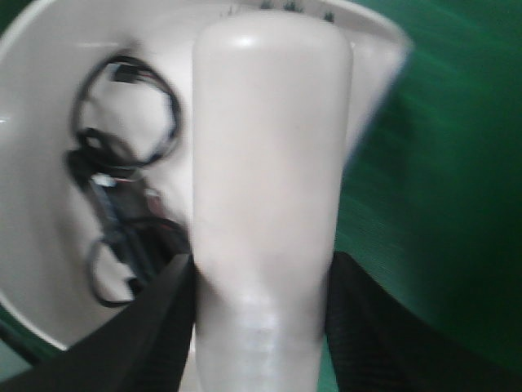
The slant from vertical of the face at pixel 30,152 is 10 degrees.
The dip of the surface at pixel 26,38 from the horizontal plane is 56 degrees.
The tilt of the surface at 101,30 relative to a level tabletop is 82 degrees.
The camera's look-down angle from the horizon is 71 degrees.
